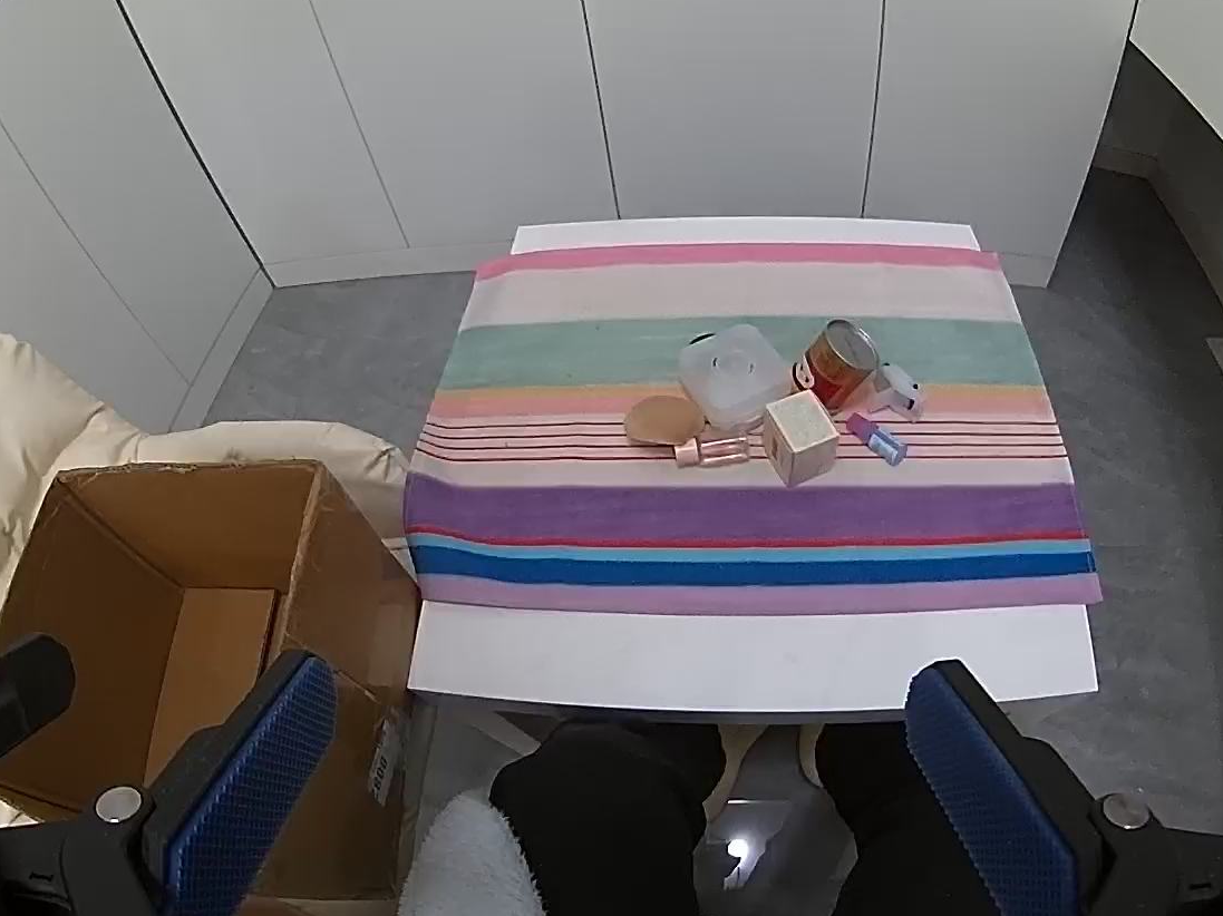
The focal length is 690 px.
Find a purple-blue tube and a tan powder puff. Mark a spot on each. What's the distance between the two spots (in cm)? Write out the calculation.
Purple-blue tube: at (879, 440), depth ≈ 55.7 cm
Tan powder puff: at (661, 419), depth ≈ 59.9 cm
Gap across the image ≈ 18.5 cm
Depth gap = 59.9 - 55.7 = 4.2 cm
Straight-line distance = sqrt(gap across the image^2 + depth gap^2) = sqrt(18.5^2 + 4.2^2) = 19.0 cm
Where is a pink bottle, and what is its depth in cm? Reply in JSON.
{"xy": [712, 452], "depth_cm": 57.9}
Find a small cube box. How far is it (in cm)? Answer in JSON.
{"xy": [799, 438], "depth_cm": 51.9}
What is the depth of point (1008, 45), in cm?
81.7
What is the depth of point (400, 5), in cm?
91.3
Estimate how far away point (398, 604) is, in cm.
50.6
